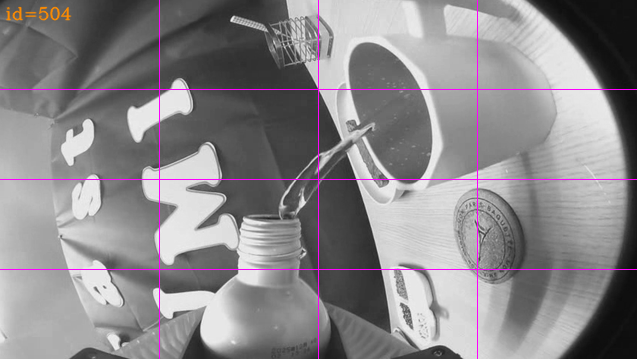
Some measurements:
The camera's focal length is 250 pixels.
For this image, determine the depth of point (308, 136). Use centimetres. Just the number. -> 64.0
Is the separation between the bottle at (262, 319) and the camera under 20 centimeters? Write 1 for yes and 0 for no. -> 1
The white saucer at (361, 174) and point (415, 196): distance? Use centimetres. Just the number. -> 13.9
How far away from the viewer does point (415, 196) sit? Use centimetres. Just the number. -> 30.1
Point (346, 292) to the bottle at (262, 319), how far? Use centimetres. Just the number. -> 56.6
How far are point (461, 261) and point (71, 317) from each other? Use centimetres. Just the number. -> 163.1
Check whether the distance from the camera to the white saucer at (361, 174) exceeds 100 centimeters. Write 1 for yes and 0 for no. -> 0
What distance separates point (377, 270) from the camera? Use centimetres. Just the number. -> 58.3
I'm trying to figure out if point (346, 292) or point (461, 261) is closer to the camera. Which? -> point (461, 261)
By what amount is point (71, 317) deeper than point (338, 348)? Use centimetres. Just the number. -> 50.5
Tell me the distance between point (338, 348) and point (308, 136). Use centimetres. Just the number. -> 59.4
